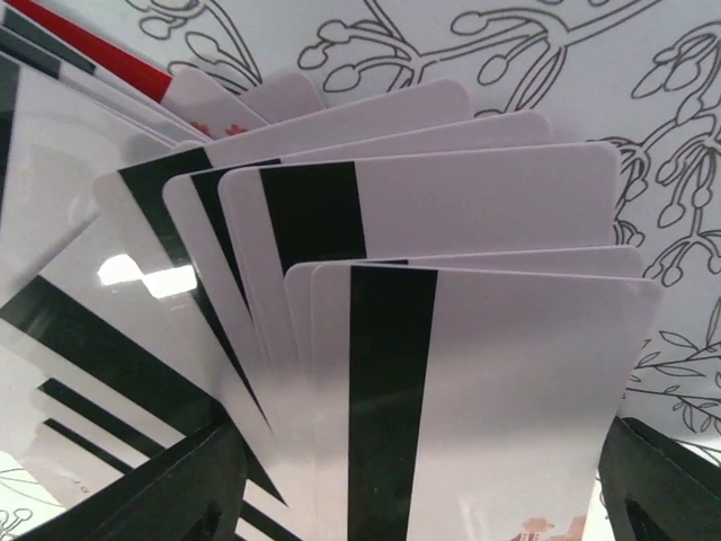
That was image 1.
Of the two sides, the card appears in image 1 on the right.
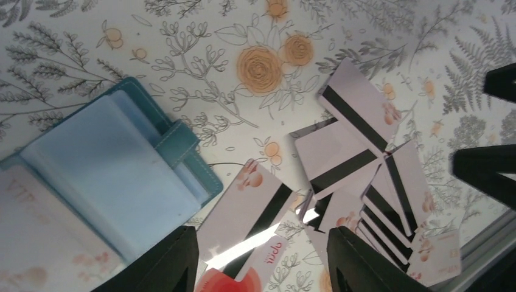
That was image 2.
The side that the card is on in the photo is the left.
